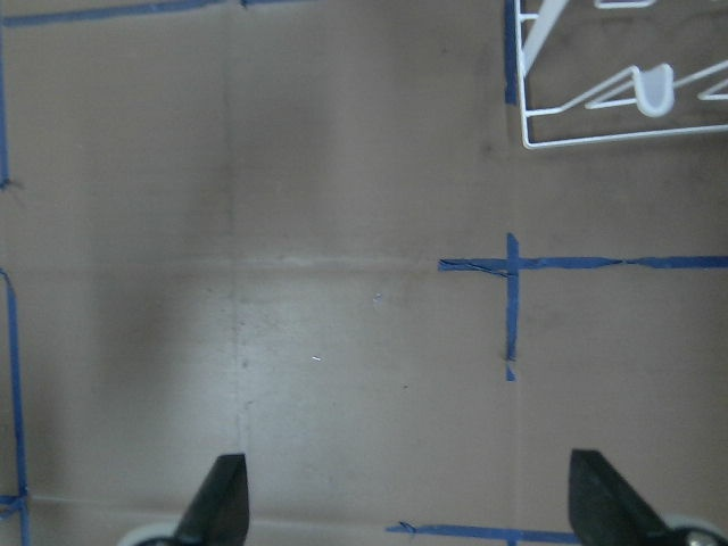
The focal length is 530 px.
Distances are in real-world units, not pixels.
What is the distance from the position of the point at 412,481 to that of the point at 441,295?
0.173m

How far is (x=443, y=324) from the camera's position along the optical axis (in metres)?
0.469

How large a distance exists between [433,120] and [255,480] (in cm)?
37.2

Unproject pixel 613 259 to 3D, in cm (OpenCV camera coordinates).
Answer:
(20.8, -1.1, 44.5)

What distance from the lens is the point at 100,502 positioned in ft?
1.736

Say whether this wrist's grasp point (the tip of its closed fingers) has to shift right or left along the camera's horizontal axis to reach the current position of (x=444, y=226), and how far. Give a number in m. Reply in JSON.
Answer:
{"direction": "right", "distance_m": 0.056}

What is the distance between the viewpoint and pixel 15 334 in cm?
53.1

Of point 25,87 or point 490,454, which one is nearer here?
point 490,454

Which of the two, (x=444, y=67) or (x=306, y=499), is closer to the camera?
(x=444, y=67)

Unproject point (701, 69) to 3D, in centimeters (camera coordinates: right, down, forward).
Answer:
(27.1, -16.5, 42.6)

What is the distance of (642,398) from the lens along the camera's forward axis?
17.65 inches

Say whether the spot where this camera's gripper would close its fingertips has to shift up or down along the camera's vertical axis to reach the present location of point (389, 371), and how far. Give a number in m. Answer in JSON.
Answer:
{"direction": "down", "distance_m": 0.031}

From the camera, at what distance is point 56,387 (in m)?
0.528

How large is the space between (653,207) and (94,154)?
0.506 meters

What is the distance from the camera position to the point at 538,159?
1.472 feet

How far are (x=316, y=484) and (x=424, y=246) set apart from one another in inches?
9.58

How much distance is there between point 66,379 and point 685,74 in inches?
24.67

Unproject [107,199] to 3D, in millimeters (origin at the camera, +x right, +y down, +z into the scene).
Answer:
(-248, -70, 507)

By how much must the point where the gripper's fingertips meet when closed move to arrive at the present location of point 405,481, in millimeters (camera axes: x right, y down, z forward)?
(24, 133, 322)

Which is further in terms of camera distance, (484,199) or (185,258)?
(185,258)

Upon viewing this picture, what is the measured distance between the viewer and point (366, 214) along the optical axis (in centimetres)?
47.3

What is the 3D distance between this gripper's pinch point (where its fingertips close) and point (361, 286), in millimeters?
321

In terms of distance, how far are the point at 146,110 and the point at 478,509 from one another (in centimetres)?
47.6

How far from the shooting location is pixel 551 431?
1.512ft

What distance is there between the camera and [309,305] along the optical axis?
485mm
